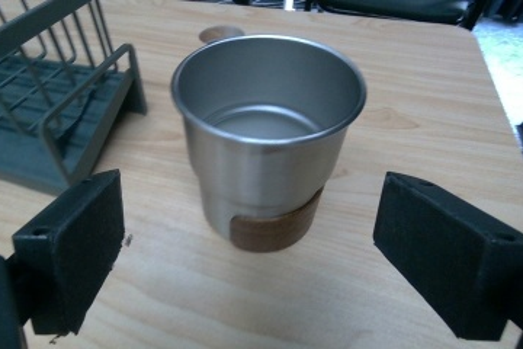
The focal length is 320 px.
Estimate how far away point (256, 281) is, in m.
0.158
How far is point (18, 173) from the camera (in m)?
0.196
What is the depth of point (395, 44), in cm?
30.6
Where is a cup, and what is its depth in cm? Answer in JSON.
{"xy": [268, 90], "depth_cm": 16.9}
